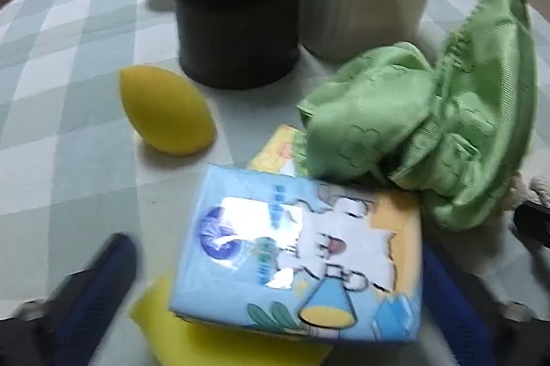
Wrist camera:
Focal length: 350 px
Would the blue tissue pack take up more of the picture if it were relocated to the yellow egg-shaped sponge's position?
(1) yes
(2) no

(2) no

If this photo were mirrored horizontally, which would appear on the left, the yellow egg-shaped sponge or the blue tissue pack?
(1) the blue tissue pack
(2) the yellow egg-shaped sponge

(1) the blue tissue pack

After turning this image a quarter turn clockwise, is the blue tissue pack above or below the yellow egg-shaped sponge?
(1) below
(2) above

(1) below

For the blue tissue pack and the yellow egg-shaped sponge to be equally far from the camera by moving only the yellow egg-shaped sponge, should the yellow egg-shaped sponge go away from the camera or toward the camera?
(1) toward the camera
(2) away from the camera

(1) toward the camera

